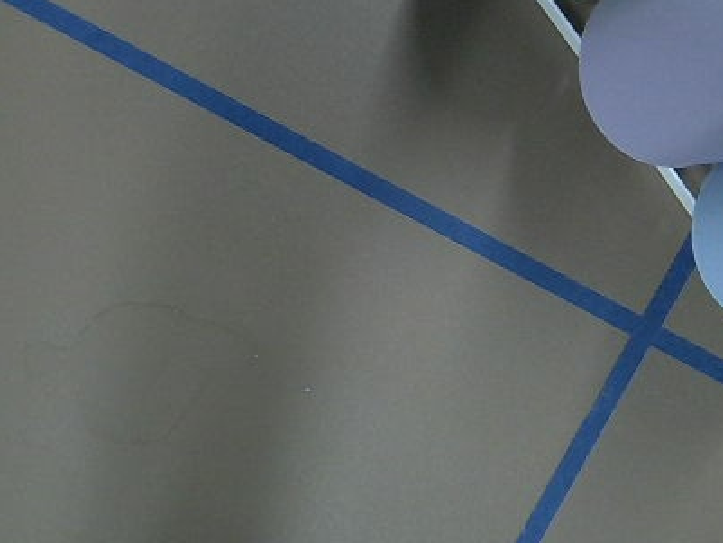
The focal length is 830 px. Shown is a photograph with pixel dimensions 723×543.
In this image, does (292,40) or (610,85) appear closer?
(610,85)

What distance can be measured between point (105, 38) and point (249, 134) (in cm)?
7.6

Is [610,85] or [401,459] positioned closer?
[610,85]

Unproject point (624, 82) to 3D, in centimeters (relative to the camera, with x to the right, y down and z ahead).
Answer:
(8.9, -6.4, 27.8)

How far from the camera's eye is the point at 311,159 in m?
0.369

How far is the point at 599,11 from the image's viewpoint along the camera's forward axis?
0.975ft

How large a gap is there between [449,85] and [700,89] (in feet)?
0.446

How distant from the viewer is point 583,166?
36.6cm

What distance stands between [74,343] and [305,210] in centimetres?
12.0

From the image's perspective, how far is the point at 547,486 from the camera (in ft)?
1.237

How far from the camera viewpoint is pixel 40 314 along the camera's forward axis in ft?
1.238

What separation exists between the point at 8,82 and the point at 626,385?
0.307 meters

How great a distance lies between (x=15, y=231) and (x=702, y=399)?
1.040 feet

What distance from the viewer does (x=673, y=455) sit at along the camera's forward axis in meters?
0.374

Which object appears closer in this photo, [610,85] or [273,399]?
[610,85]

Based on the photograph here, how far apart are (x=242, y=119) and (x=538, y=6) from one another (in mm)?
140

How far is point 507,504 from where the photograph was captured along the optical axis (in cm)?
37.8

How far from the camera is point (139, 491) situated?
0.382 meters

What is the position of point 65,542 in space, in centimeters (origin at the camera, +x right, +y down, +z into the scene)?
(-13.5, 12.3, 38.4)

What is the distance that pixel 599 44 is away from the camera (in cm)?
29.0

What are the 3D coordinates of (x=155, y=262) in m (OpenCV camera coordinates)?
(-0.092, -0.004, 0.374)
